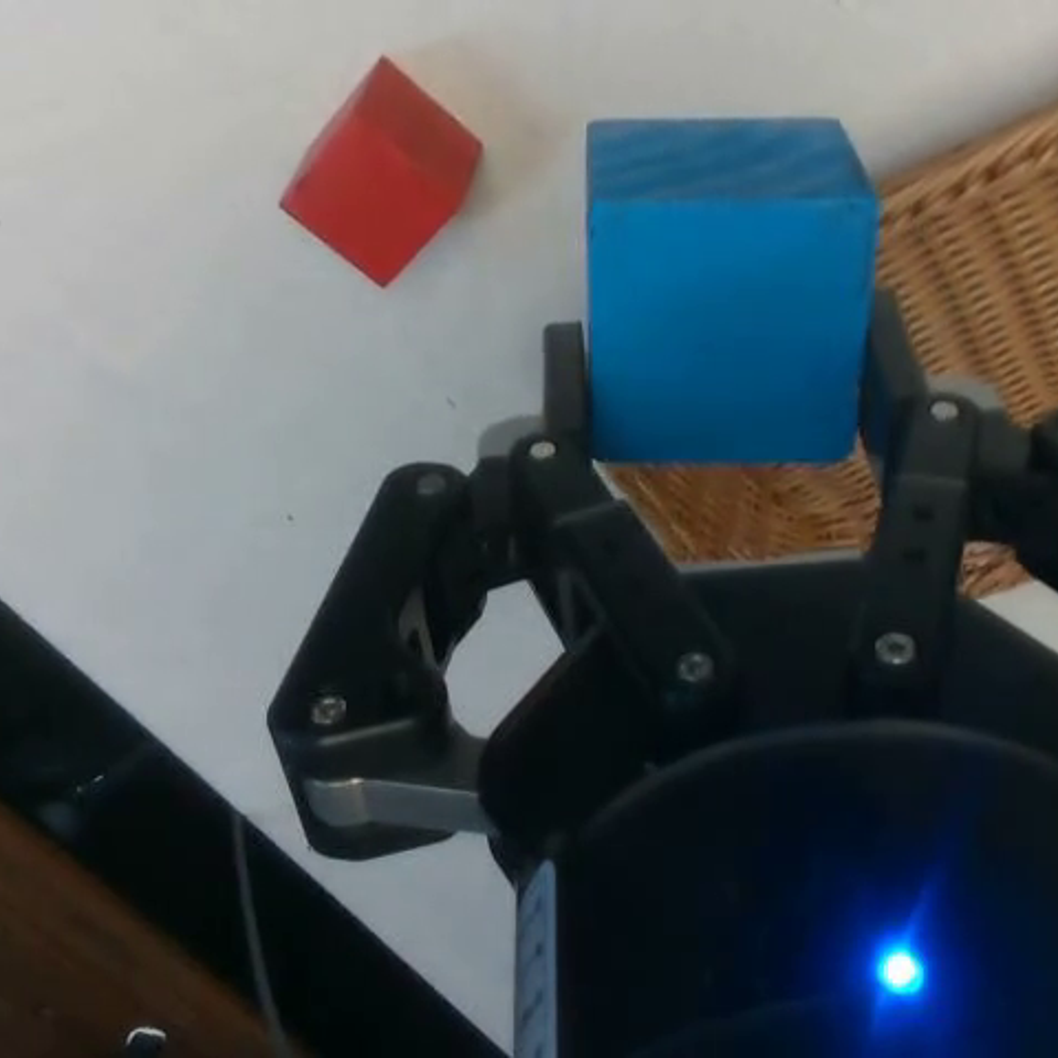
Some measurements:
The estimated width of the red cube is 0.05 meters.
